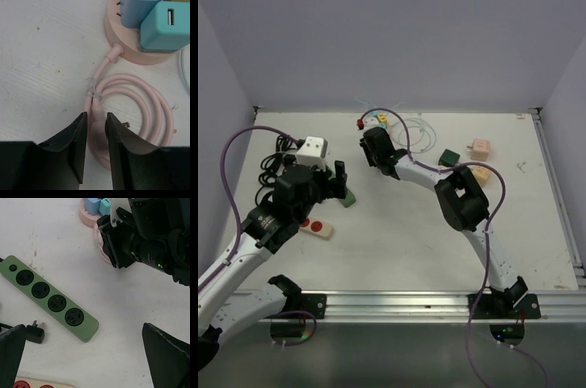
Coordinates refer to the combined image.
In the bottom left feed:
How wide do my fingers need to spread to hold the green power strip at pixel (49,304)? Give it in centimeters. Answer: about 4.6 cm
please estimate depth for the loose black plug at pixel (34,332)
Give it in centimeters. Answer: about 36.3 cm
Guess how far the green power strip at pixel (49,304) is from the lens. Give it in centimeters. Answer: about 38.7 cm
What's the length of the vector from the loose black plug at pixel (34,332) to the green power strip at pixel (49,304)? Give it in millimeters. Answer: about 60 mm
